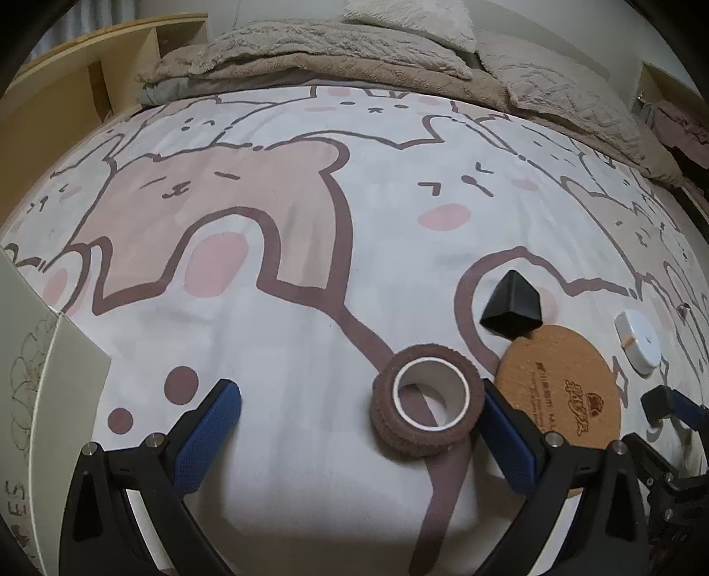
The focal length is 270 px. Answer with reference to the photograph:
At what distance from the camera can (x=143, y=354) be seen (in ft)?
0.383

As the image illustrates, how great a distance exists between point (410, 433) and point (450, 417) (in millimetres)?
30

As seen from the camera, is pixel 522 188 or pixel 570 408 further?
pixel 522 188

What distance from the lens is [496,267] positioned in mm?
160

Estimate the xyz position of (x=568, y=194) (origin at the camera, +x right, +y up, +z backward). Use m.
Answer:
(0.271, 0.137, -0.239)

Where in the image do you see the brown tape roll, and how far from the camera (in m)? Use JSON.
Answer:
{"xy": [426, 406], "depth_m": 0.111}

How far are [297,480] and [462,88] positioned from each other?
72.2 cm

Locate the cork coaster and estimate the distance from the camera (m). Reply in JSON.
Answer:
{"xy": [561, 395], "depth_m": 0.101}

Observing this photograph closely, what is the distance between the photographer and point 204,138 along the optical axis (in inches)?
10.82

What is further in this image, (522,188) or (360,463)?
(522,188)

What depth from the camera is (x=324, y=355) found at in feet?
0.411

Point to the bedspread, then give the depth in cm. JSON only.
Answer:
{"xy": [288, 319], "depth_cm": 13.6}

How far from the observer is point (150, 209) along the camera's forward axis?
0.191 metres

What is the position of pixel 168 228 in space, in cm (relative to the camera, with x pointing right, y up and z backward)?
(-14.8, 6.0, -17.7)

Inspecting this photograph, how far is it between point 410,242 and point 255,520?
175 mm

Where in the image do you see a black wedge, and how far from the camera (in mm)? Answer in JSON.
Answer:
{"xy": [512, 306], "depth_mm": 120}

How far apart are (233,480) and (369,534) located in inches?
2.34

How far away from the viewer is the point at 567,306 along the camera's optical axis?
14.2 cm

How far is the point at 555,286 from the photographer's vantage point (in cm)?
15.2

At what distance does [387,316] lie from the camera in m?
0.139

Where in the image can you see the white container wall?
[49, 399]
